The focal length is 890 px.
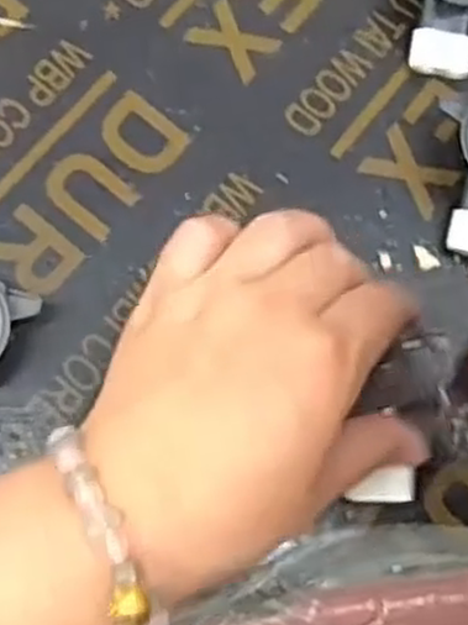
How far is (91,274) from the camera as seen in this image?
0.370m

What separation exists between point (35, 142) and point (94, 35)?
0.193 feet

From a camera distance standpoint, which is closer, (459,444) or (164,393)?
(164,393)

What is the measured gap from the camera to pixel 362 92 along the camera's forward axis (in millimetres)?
401

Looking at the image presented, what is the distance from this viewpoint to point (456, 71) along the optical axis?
15.82 inches

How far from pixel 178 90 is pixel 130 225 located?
6.7cm

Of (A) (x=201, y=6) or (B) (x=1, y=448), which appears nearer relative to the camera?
(B) (x=1, y=448)

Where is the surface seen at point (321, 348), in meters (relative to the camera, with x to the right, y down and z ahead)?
(0.026, 0.010, 0.280)

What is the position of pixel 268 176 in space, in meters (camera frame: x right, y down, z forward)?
(0.015, -0.060, 0.389)

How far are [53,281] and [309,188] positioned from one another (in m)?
0.117

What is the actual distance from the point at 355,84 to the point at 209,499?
0.702 ft

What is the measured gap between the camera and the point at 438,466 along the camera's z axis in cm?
37.2

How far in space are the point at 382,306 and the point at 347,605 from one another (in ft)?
0.374

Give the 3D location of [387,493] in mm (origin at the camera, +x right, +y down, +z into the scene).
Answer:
(57, 67, 357)

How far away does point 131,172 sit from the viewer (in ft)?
1.250

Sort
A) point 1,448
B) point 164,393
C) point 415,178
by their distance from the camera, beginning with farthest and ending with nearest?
point 415,178, point 1,448, point 164,393

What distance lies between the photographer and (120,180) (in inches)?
14.94

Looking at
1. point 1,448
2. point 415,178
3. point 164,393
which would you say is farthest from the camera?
point 415,178

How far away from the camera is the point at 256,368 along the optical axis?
277mm

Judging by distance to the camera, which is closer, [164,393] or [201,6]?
[164,393]

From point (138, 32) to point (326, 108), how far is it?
0.303ft

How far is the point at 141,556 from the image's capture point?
26.5 cm

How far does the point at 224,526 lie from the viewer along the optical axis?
0.271 metres
